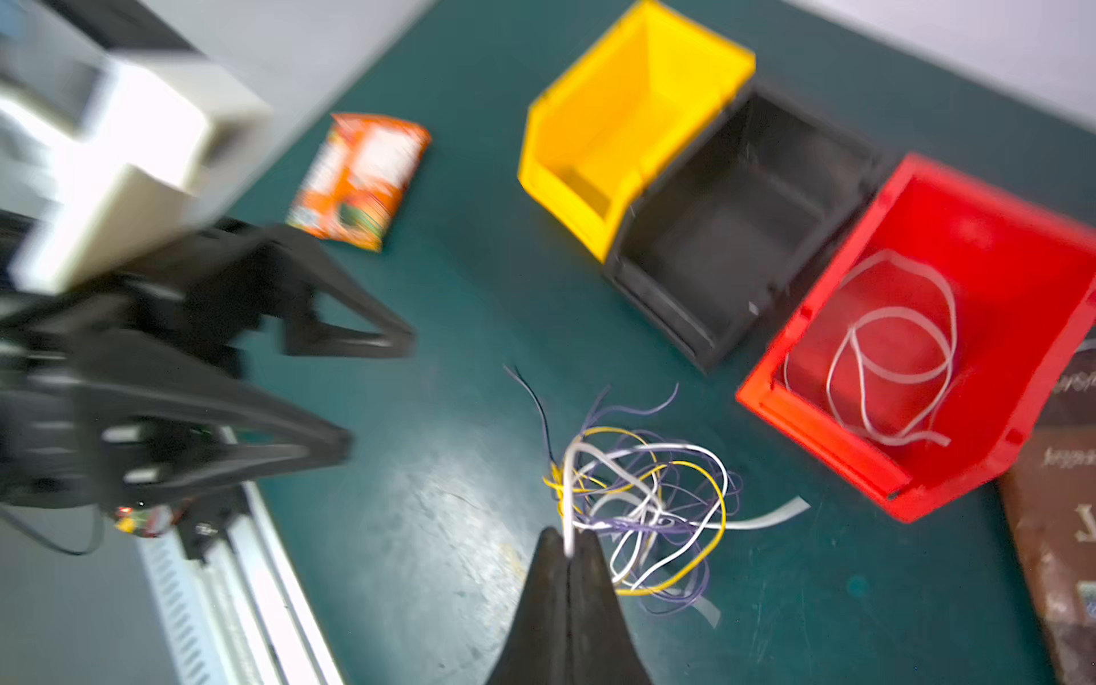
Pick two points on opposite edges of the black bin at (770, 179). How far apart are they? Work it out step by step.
Physical size: about 11.7 cm
Opposite edges: (681, 154), (801, 269)
Size in the image = sqrt((801 - 681)^2 + (269 - 154)^2) = 166 px
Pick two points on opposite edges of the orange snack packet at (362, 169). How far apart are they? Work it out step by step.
Physical size: about 15.8 cm
Opposite edges: (331, 239), (386, 117)
Size in the image = sqrt((386 - 331)^2 + (239 - 117)^2) = 134 px
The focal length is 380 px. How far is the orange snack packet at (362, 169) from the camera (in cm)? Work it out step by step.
Depth = focal length * physical size / size in the image = 380 * 15.8 / 134 = 44.8 cm
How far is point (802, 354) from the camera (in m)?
0.307
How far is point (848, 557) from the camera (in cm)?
26.8
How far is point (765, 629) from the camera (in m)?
0.266
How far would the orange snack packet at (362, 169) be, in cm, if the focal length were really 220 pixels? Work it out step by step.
Depth = focal length * physical size / size in the image = 220 * 15.8 / 134 = 25.9 cm
